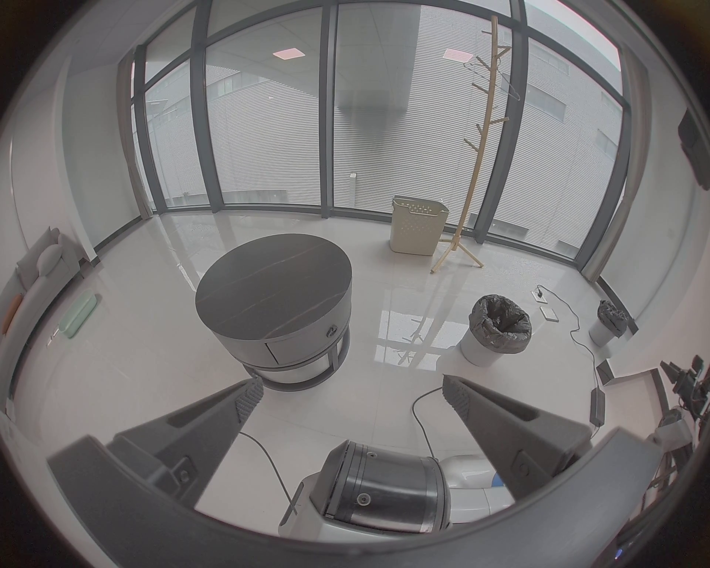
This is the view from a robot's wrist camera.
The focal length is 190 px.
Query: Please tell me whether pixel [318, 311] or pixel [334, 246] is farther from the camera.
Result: Pixel [334, 246].
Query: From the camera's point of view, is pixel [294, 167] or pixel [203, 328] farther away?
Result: Pixel [294, 167].
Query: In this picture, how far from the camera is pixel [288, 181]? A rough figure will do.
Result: 1746 millimetres.
